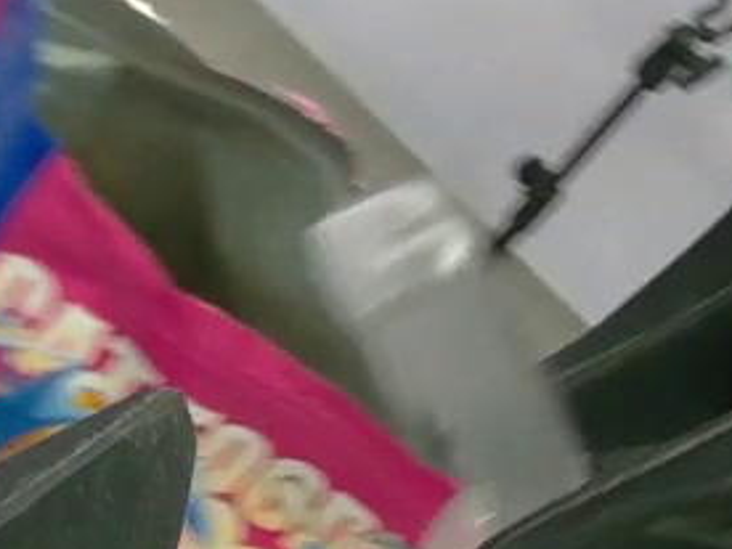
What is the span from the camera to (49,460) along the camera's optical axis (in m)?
0.118

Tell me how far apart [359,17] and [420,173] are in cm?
14.1

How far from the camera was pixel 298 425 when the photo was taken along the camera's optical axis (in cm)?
36.3

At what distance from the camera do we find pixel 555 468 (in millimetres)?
225

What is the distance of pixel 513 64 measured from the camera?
0.890 m

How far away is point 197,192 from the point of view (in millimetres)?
469

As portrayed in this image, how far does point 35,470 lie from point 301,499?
0.896 ft

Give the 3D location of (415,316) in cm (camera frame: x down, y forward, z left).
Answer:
(0.7, 17.9, -0.8)

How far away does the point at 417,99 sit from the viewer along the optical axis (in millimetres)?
928

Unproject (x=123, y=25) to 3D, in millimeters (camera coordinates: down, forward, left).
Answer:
(-85, 404, 80)

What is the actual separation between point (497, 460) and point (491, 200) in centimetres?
71.5

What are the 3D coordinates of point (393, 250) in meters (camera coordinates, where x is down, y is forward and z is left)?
(-0.004, 0.171, -0.005)

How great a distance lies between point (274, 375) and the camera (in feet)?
1.158

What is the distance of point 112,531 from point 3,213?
0.823 feet

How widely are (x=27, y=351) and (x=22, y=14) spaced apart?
0.106 m

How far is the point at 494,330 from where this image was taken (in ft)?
0.632

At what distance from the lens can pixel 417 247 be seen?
0.563ft

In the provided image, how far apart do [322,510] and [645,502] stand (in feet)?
0.583
